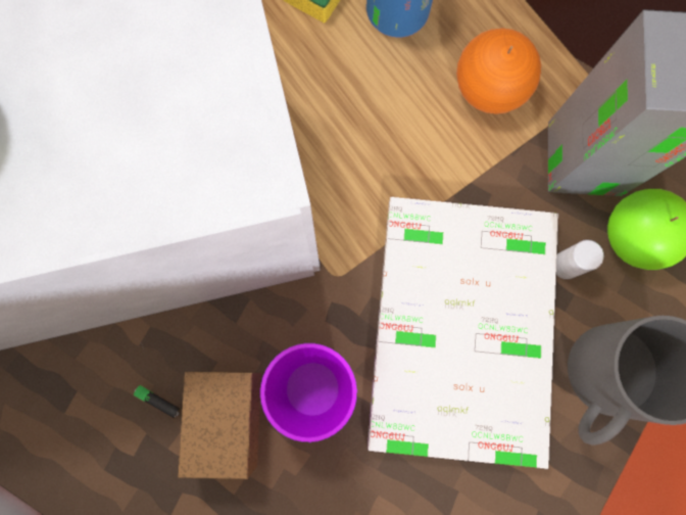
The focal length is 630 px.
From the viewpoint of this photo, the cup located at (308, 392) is 23.1 in away.
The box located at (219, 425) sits 20.4 in from the camera.
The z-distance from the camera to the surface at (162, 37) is 15.4 in.
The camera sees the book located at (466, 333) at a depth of 22.9 in.
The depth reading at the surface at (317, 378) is 23.2 in.
